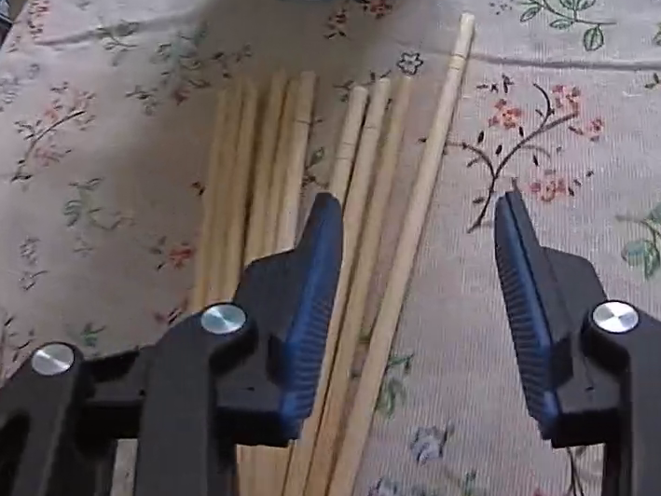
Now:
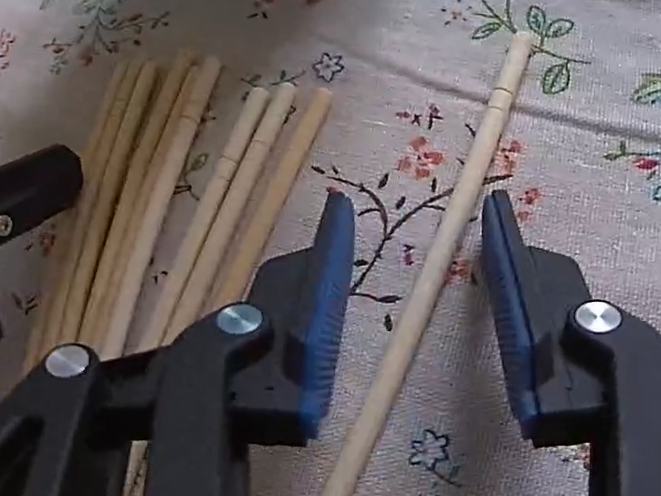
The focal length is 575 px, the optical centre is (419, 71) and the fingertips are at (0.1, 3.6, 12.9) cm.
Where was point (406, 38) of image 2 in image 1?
[467, 30]
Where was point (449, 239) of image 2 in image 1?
[544, 167]
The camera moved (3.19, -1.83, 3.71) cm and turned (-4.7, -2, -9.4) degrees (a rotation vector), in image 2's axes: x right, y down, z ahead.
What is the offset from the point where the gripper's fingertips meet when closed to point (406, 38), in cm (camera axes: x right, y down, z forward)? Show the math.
Match in image 1: (467, 30)
Lens distortion: small
Without the rotation = (467, 30) rotated by (4.7, 2, 9.4) degrees = (498, -8)
Parallax in x = 498 - 406 = 92 px
Pixels from centre = 498 - 419 = 79 px
Depth = (focal length * move right - pixels from centre * move ahead) / parallax = (575 * 3.19 - 79 * 3.71) / 92 = (1834.25 - 293.09) / 92 = 1541.16 / 92 = 16.8 cm
Right of the camera = (x - centre x) * depth / focal length = (406 - 419) * 16.8 / 575 = -0.4 cm
Down from the camera = (y - centre y) * depth / focal length = (38 - 71) * 16.8 / 575 = -1.0 cm
From the fingertips = (right, down, depth) - fingertips = (-0.4, -1.0, 16.8) - (0.1, 3.6, 12.9) = (-0.5, -4.6, 3.9) cm
Between the fingers? no
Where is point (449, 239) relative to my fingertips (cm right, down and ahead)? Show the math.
Match in image 1: (544, 167)
Lens distortion: small
Without the rotation = (544, 167) rotated by (4.7, 2, 9.4) degrees = (550, 140)
Parallax in x = 550 - 449 = 101 px
Pixels from centre = 550 - 419 = 131 px
Depth = (focal length * move right - pixels from centre * move ahead) / parallax = (575 * 3.19 - 131 * 3.71) / 101 = (1834.25 - 486.01) / 101 = 1348.24 / 101 = 13.3 cm
Right of the camera = (x - centre x) * depth / focal length = (449 - 419) * 13.3 / 575 = 0.7 cm
Down from the camera = (y - centre y) * depth / focal length = (239 - 71) * 13.3 / 575 = 3.9 cm
From the fingertips = (right, down, depth) - fingertips = (0.7, 3.9, 13.3) - (0.1, 3.6, 12.9) = (0.6, 0.3, 0.4) cm
Between the fingers? yes
